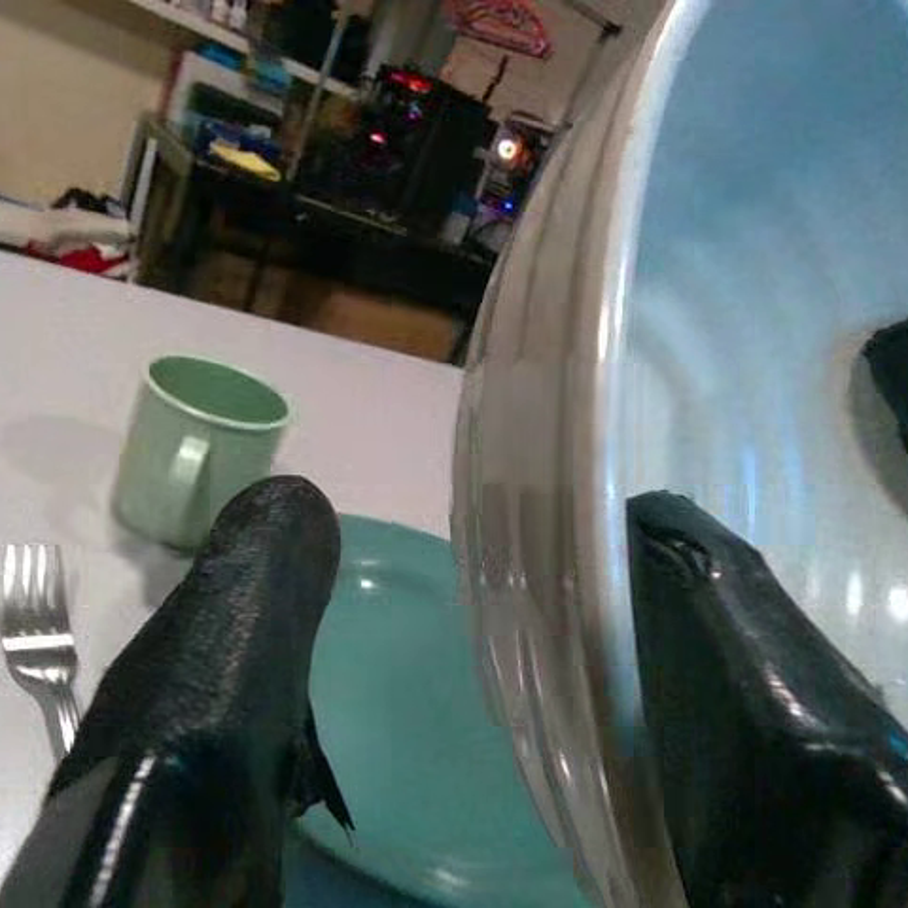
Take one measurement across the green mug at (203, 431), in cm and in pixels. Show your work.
Real size ~ 10.4 cm
Endpoints: (161, 542), (228, 367)
Size in pixels = sqrt((228 - 161)**2 + (542 - 367)**2) = 187 px
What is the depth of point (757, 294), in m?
0.161
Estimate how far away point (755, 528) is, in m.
0.158
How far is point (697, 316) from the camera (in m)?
0.159
